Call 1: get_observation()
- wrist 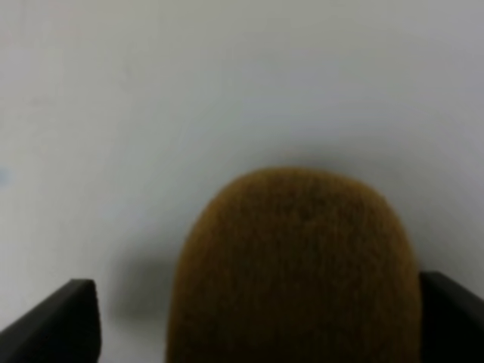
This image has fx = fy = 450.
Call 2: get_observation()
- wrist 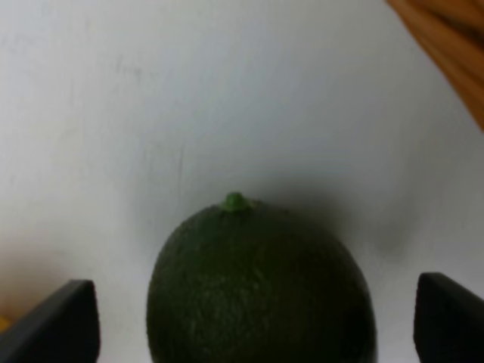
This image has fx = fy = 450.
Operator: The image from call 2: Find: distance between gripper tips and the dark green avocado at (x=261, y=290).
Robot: approx. 2.5 centimetres
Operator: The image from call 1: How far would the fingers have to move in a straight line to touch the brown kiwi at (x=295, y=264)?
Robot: approx. 3.5 centimetres
